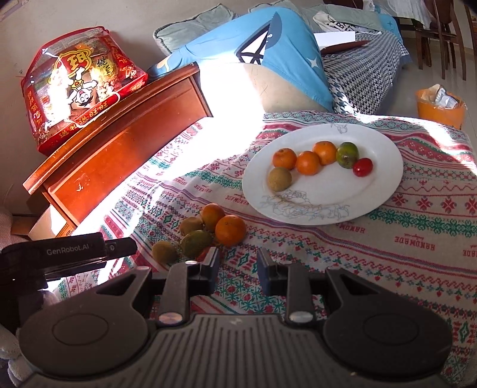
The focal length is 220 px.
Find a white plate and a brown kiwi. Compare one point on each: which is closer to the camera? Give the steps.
White plate: pixel (379, 167), depth ≈ 21.4 cm
Brown kiwi: pixel (279, 178), depth ≈ 25.4 cm
Depths: 21.4 < 25.4
Closer to the camera: white plate
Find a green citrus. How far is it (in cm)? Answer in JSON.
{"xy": [347, 154], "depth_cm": 22.6}
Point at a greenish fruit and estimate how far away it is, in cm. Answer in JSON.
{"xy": [195, 243], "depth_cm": 22.7}
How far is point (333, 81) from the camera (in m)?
0.399
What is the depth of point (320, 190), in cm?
23.4
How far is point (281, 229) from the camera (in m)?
0.215
